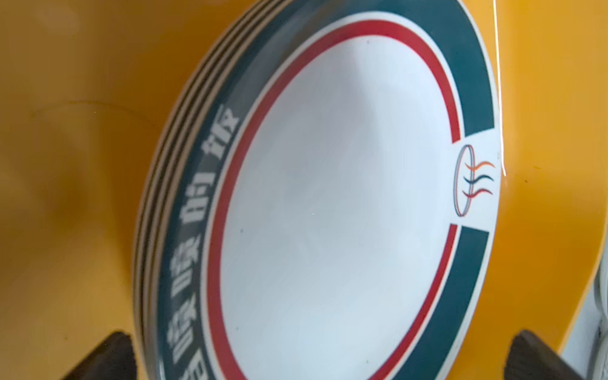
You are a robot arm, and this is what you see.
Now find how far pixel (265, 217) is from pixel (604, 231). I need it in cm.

My estimate is 23.4 centimetres.

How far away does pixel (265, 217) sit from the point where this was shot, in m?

Approximately 0.127 metres.

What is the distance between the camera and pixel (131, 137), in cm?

Maybe 12.4 centimetres.

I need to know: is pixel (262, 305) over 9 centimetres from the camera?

yes

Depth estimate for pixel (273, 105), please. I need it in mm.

113 millimetres from the camera.

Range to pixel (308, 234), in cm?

Around 14.3 centimetres.

